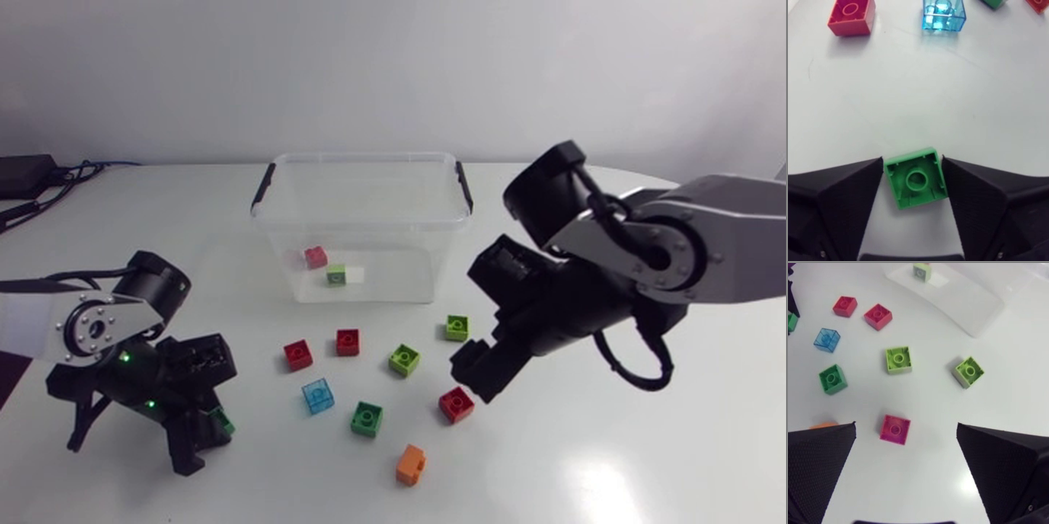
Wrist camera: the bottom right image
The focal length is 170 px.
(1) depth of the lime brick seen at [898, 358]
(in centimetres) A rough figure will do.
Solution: Roughly 22 cm
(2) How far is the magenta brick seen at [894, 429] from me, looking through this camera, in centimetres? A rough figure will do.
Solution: Roughly 20 cm
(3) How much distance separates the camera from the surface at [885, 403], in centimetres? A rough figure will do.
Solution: Roughly 22 cm
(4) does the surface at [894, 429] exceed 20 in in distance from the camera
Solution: No
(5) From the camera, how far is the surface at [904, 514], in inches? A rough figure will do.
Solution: Roughly 7 in
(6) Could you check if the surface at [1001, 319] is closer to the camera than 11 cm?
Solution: No
